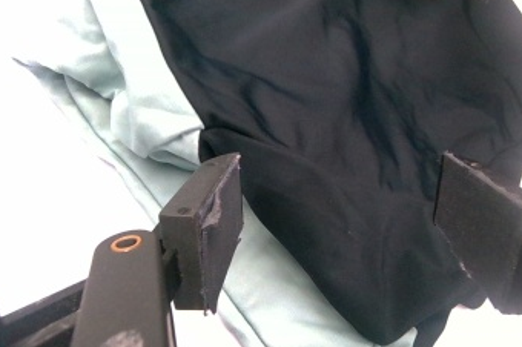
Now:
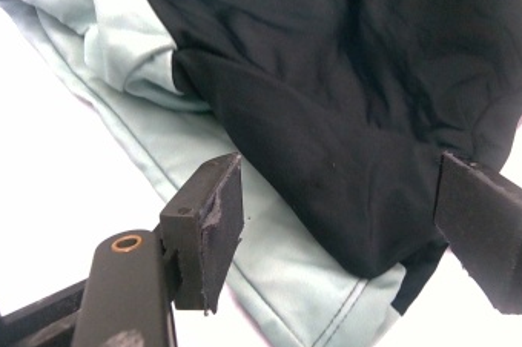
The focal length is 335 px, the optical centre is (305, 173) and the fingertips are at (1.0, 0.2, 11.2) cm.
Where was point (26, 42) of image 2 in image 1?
[52, 103]
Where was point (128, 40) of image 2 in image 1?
[157, 119]
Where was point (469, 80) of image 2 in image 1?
[473, 133]
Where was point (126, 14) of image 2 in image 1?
[157, 95]
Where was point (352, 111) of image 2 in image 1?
[365, 176]
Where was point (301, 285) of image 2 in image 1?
out of view
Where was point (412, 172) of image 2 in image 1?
[423, 233]
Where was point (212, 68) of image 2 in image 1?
[237, 146]
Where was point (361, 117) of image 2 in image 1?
[374, 181]
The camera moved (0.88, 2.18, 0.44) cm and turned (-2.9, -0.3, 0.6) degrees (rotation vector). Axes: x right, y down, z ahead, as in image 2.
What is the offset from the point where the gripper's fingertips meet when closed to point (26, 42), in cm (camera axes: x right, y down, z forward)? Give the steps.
Same point in image 1: (52, 103)
Lens distortion: small
With the camera's turn undone = (52, 103) rotated by (2.9, 0.3, -0.6) degrees = (51, 88)
Disparity in y = 88 - 42 = 46 px
Pixels from centre = 88 - 173 = -85 px
Depth = (focal length · move down - pixels from centre · move ahead) / disparity = (335 · 2.18 - (-85) · 0.44) / 46 = (730.3 - (-37.4)) / 46 = 767.7 / 46 = 16.7 cm
Right of the camera ≈ -14.1 cm
Down from the camera ≈ -6.6 cm
From the fingertips = (right, down, depth) - fingertips = (-14.1, -6.6, 16.7) - (1.0, 0.2, 11.2) = (-15.1, -6.8, 5.5) cm
Would the fingertips close on that exact spot? no
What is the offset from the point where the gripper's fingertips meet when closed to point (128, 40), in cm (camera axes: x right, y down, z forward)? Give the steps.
Same point in image 1: (157, 119)
Lens distortion: small
With the camera's turn undone = (157, 119) rotated by (2.9, 0.3, -0.6) degrees = (157, 103)
Disparity in y = 103 - 40 = 63 px
Pixels from centre = 103 - 173 = -70 px
Depth = (focal length · move down - pixels from centre · move ahead) / disparity = (335 · 2.18 - (-70) · 0.44) / 63 = (730.3 - (-30.8)) / 63 = 761.1 / 63 = 12.1 cm
Right of the camera = (x - centre x) · depth / focal length = (128 - 305) · 12.1 / 335 = -6.4 cm
Down from the camera = (y - centre y) · depth / focal length = (40 - 173) · 12.1 / 335 = -4.8 cm
From the fingertips = (right, down, depth) - fingertips = (-6.4, -4.8, 12.1) - (1.0, 0.2, 11.2) = (-7.4, -5.0, 0.9) cm
Would the fingertips close on that exact spot? no
